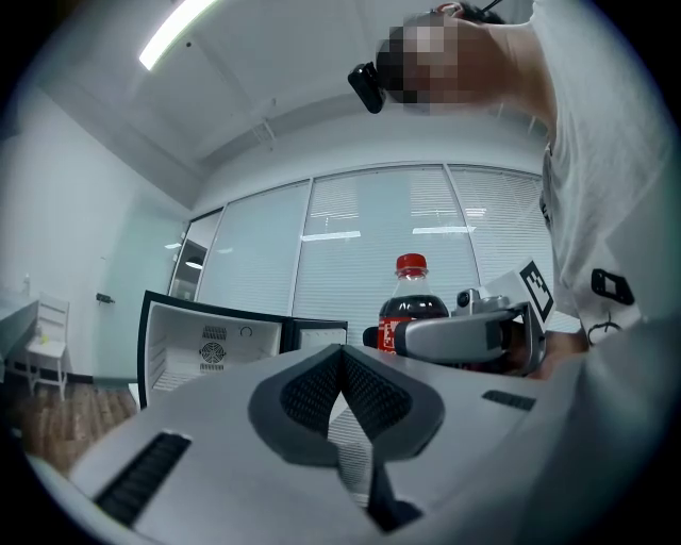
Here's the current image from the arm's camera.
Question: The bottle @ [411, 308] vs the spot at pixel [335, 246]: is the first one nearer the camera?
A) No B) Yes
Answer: B

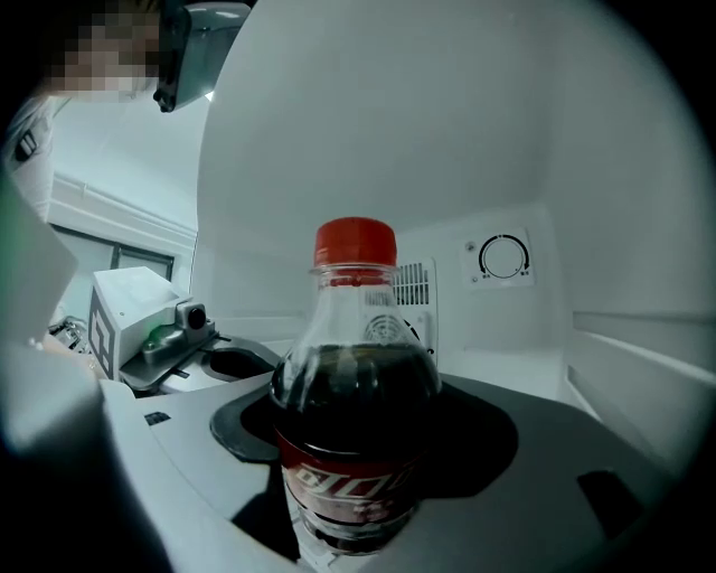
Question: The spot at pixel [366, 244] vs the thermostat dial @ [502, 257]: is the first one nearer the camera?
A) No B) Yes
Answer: B

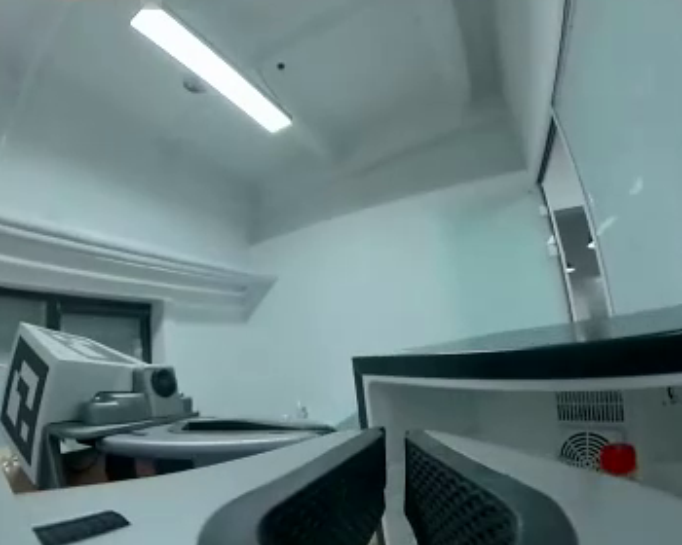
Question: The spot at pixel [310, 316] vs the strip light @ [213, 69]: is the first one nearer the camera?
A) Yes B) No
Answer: B

